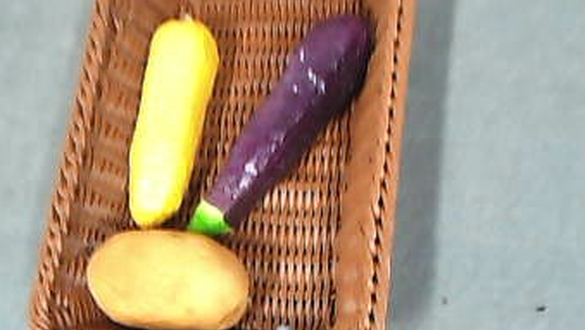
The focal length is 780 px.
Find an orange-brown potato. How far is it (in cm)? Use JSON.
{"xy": [166, 279], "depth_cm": 40.7}
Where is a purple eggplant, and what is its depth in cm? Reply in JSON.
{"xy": [292, 118], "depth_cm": 44.8}
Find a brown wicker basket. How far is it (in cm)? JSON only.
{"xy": [359, 208], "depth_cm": 42.7}
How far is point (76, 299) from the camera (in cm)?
44.0
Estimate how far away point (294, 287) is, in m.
0.459
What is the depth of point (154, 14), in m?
0.509
